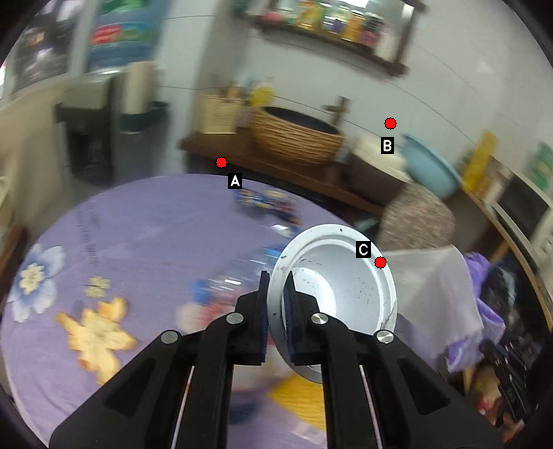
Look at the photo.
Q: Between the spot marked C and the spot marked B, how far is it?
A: 105.1 centimeters
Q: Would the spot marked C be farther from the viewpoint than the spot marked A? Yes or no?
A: no
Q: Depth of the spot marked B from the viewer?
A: 87.5 centimeters
